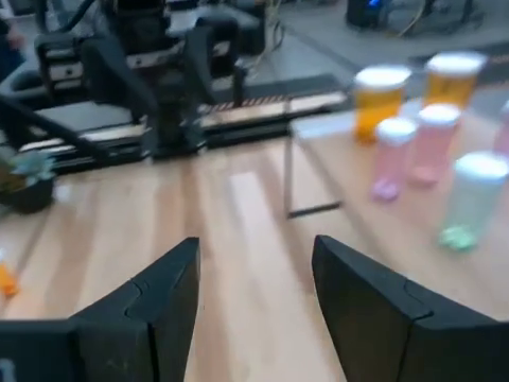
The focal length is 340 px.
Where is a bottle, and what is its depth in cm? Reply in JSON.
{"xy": [396, 131], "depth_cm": 24.5}
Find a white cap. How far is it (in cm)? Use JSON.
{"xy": [382, 77], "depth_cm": 32.1}
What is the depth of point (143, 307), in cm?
6.3
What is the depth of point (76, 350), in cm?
3.6
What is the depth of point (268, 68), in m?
3.589
